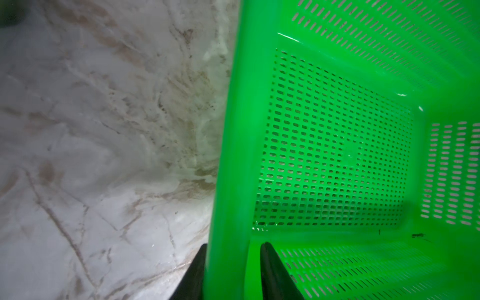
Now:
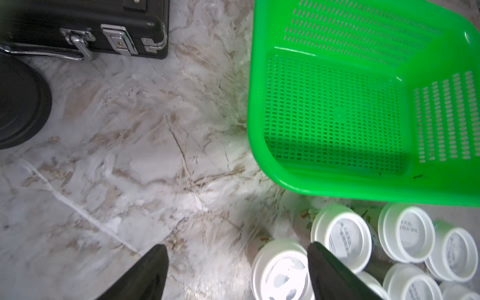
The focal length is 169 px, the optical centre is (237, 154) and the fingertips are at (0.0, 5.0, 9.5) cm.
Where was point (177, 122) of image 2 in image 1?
[58, 184]
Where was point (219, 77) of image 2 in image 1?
[159, 84]
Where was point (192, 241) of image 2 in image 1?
out of view
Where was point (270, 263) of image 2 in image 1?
out of view
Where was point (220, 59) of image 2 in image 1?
[163, 44]
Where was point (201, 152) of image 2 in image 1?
[118, 240]
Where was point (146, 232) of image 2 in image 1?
out of view
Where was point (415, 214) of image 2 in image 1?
out of view
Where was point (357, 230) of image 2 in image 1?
out of view
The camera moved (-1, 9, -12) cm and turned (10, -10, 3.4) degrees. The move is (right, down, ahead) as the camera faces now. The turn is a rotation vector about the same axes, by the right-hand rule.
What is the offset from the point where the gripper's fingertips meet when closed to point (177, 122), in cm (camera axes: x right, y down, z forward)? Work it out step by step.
Match in image 1: (58, 184)
Lens distortion: small
With the camera's turn undone = (58, 184) rotated by (-10, 10, -3.4) degrees = (107, 218)
Disparity in y = 218 - 122 = 96 px
Pixels from centre = 218 - 154 = 64 px
Depth = (focal length · move down - pixels from centre · move ahead) / disparity = (169 · 9 - 64 · (-12)) / 96 = (1521 - (-768)) / 96 = 2289 / 96 = 23.8 cm
Right of the camera ≈ -8.4 cm
Down from the camera ≈ -4.3 cm
Offset = (right, down, depth) - fingertips = (-8.4, -4.3, 23.8) - (0.0, 5.0, 9.5) = (-8.4, -9.3, 14.3) cm
If I closed now, would that point be between the fingertips? no
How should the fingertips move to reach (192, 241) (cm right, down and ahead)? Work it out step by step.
Match in image 1: out of view, so can't triangulate
Estimated depth ≈ 22.9 cm
Right of the camera ≈ -6.1 cm
Down from the camera ≈ 11.0 cm
Offset = (right, down, depth) - fingertips = (-6.1, 11.0, 22.9) - (0.0, 5.0, 9.5) = (-6.1, 6.0, 13.4) cm
If I closed now, would that point be between the fingertips? no
